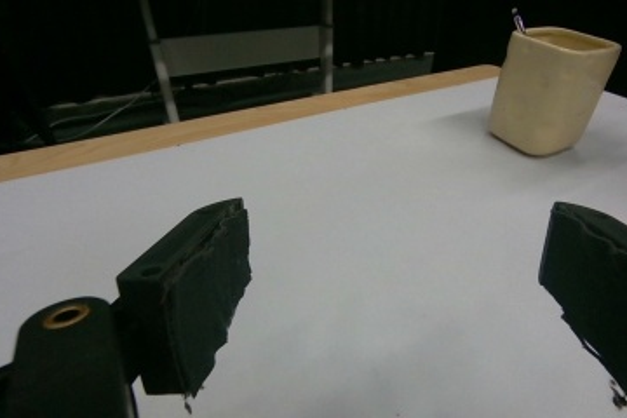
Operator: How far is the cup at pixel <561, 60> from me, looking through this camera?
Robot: The depth is 33.8cm.
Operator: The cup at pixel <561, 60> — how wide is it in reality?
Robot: Something like 10.2cm.
